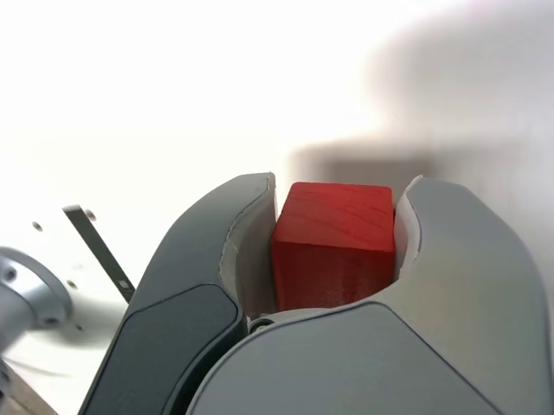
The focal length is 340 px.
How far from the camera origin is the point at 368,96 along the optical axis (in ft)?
0.565

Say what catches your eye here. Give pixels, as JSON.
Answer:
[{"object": "red block", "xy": [333, 243]}]

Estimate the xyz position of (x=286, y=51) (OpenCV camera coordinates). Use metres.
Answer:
(0.006, -0.079, 0.170)

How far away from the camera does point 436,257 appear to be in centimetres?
7.0

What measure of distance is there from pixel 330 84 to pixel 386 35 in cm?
3.4

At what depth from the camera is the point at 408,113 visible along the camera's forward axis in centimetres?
17.2

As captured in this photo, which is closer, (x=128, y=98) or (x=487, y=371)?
(x=487, y=371)

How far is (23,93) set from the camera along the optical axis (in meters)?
0.221

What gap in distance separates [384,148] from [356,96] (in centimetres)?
3.3

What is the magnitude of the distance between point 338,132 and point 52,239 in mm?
264

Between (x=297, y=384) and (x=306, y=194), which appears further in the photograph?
(x=306, y=194)

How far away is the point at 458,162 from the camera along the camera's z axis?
17.9 cm

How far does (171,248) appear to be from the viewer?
0.280ft

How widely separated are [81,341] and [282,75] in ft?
1.209

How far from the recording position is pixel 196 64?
7.26 inches

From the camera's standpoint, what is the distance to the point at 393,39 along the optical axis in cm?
15.6

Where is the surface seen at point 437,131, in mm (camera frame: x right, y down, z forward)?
(84, -39, 173)

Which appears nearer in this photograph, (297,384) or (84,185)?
(297,384)
